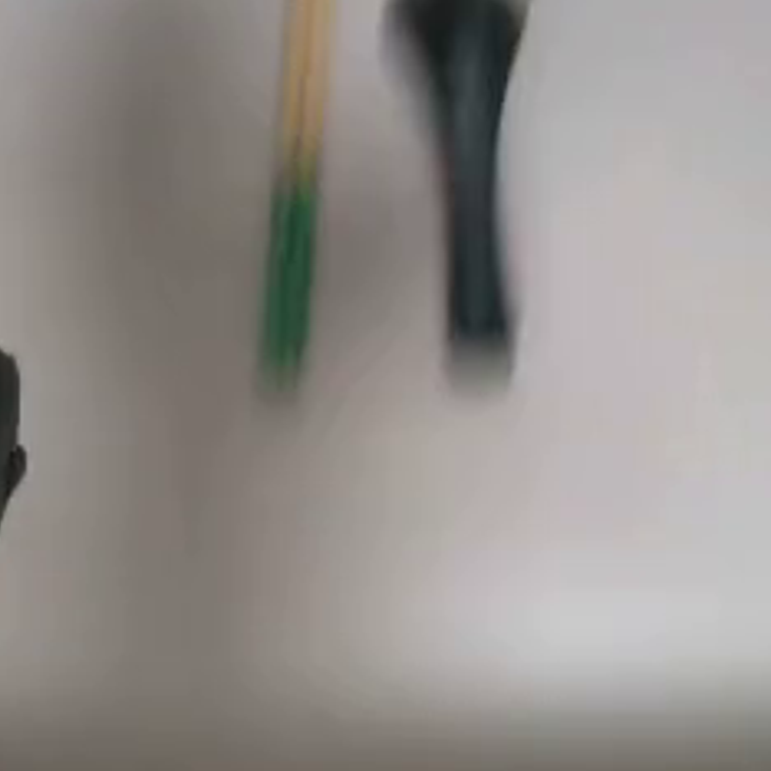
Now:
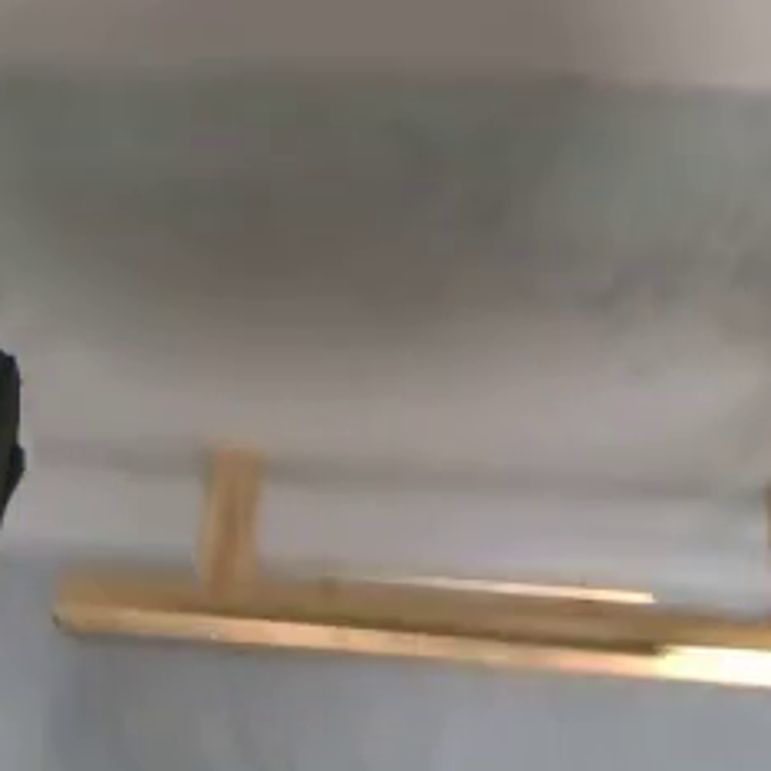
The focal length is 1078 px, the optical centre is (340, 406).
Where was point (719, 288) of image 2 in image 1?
out of view
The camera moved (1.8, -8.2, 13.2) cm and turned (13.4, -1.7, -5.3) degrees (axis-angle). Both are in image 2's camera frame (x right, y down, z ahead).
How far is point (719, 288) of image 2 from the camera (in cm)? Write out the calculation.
In image 1: out of view, so can't triangulate
Depth ≈ 12.8 cm
